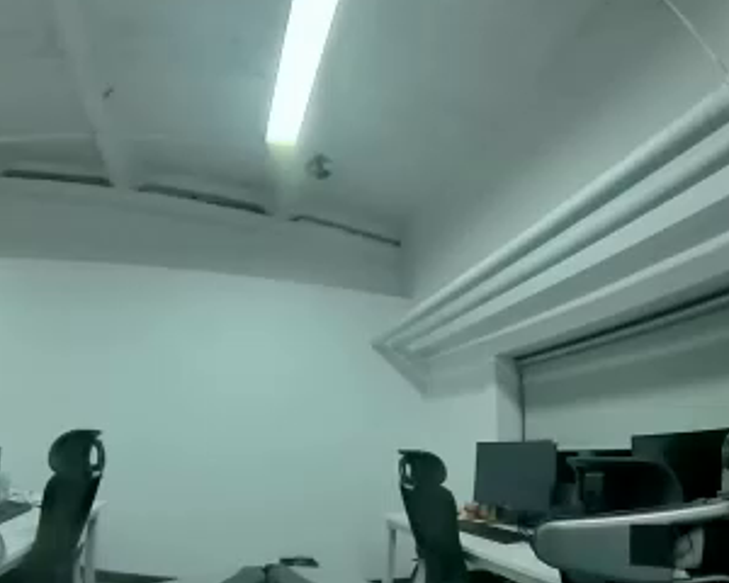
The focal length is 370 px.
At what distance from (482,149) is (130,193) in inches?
129.00

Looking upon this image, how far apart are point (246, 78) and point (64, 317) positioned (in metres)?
2.474

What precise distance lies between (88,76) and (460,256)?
10.652ft

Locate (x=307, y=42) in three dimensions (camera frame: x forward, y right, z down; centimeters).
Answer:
(171.1, -21.3, -121.5)

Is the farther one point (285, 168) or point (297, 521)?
point (285, 168)

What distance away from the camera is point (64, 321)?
8.391 feet

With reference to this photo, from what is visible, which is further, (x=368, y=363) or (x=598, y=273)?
(x=368, y=363)

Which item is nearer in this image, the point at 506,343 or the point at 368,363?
the point at 506,343

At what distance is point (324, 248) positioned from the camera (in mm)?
3886

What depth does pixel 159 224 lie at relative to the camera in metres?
3.300

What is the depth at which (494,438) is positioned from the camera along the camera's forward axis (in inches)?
109.45

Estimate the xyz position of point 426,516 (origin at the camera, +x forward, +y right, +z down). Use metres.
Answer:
(1.442, 0.314, 0.949)

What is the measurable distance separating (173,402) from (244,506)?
108.4cm

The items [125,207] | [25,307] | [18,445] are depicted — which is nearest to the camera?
[18,445]

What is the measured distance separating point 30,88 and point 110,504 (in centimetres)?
360.2

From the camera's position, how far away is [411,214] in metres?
3.951

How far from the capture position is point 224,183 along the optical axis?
352.1cm

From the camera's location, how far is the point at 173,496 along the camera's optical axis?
7.763 feet

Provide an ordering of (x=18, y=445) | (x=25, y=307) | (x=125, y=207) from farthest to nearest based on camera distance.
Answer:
1. (x=125, y=207)
2. (x=25, y=307)
3. (x=18, y=445)

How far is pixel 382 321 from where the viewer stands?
3789 millimetres

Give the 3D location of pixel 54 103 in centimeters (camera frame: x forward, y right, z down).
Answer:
(243.1, -245.8, -180.6)

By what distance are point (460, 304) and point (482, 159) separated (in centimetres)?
129.0

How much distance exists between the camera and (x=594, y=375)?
2.416 metres
